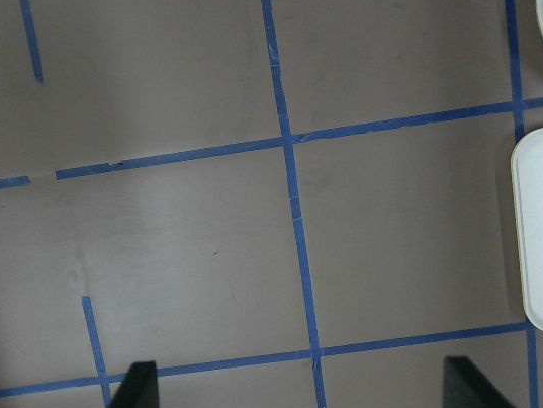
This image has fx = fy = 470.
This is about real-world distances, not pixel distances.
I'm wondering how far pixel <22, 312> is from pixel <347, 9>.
48.1 centimeters

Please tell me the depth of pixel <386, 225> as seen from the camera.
50.6 centimeters

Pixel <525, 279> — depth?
50.9 centimeters

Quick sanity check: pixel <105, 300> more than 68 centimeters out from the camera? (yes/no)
no

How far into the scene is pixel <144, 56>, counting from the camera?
47.8 centimeters

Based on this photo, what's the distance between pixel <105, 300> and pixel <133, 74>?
24.9 centimeters

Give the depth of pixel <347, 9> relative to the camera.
46.8 centimeters

